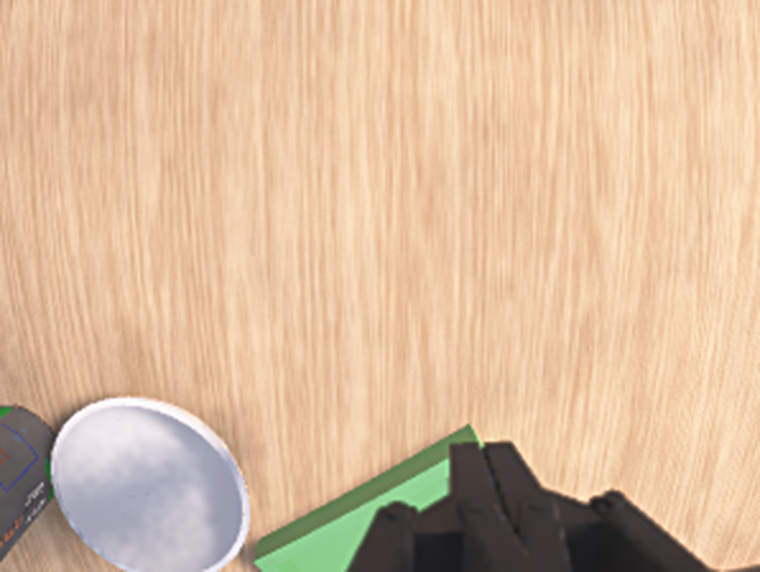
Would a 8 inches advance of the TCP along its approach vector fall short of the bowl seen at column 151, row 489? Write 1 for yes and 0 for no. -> 0
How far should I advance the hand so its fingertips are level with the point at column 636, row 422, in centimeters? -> Around 10.5 centimeters.
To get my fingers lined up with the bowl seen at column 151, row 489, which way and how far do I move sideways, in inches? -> Left by 5.2 inches.
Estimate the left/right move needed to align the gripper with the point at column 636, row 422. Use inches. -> Right by 3.8 inches.
